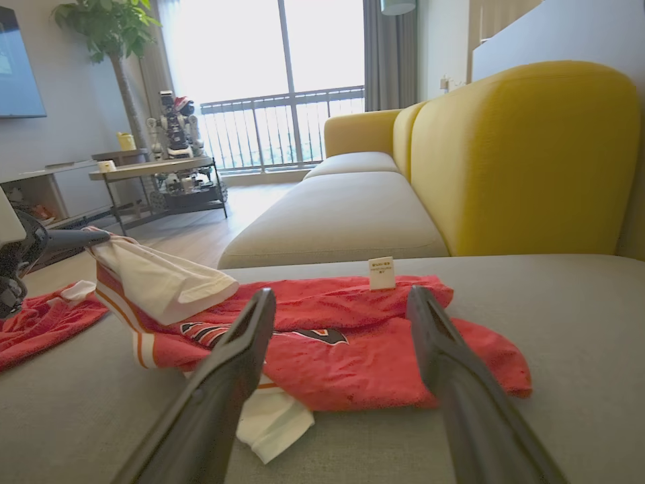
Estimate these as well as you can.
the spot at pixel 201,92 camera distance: 4.14m
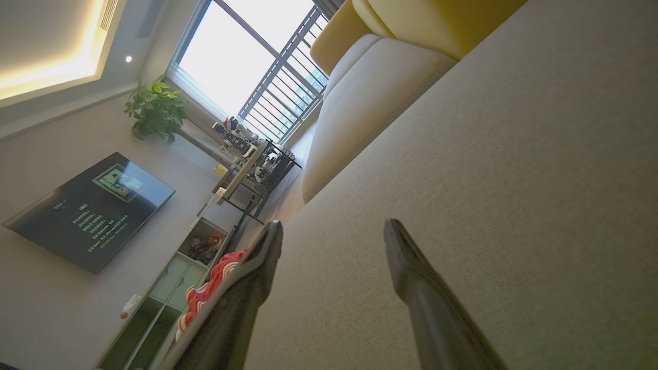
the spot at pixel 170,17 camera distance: 3.16m
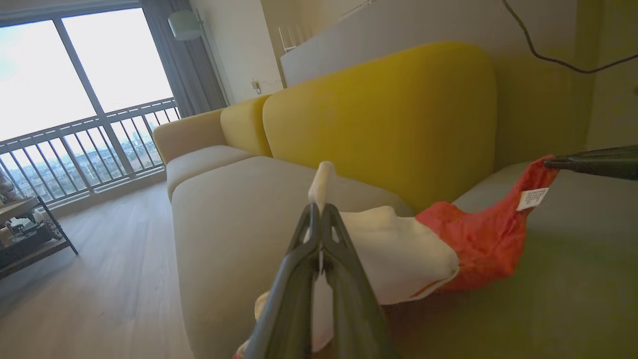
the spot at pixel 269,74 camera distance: 1.83m
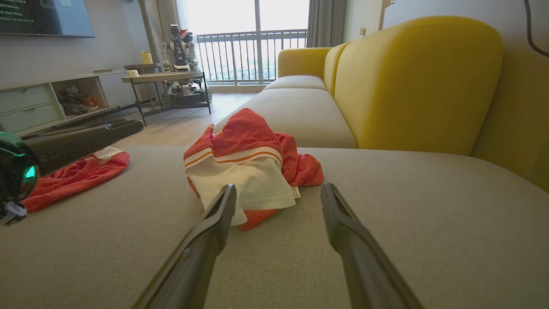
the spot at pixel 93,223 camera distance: 0.30m
